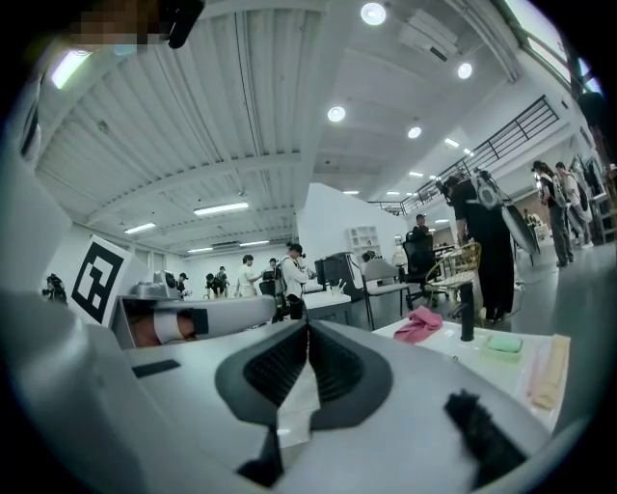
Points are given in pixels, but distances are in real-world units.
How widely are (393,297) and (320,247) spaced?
206.2 centimetres

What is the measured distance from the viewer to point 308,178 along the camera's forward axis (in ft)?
7.78

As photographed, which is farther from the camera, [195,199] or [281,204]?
[281,204]

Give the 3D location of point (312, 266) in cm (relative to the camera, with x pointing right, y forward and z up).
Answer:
(3.2, 326.9, -41.8)

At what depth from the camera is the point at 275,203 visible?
135.90 inches

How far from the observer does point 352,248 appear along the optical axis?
3.98 meters

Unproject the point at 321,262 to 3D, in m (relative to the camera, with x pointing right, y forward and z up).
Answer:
(0.225, 3.210, -0.325)

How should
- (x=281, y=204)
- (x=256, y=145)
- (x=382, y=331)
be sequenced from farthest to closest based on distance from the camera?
(x=281, y=204) > (x=256, y=145) > (x=382, y=331)

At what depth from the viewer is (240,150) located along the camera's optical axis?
170.8cm

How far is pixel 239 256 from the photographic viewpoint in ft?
15.89

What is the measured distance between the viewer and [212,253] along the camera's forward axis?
15.060ft

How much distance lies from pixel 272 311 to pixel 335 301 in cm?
117.6

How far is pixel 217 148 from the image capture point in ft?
5.10

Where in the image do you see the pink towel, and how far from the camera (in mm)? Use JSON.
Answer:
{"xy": [419, 323], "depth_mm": 434}

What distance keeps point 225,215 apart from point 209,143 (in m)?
2.35

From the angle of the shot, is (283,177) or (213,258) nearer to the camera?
(283,177)

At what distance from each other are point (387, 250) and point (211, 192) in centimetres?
488.8

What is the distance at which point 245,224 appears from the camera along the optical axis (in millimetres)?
4156
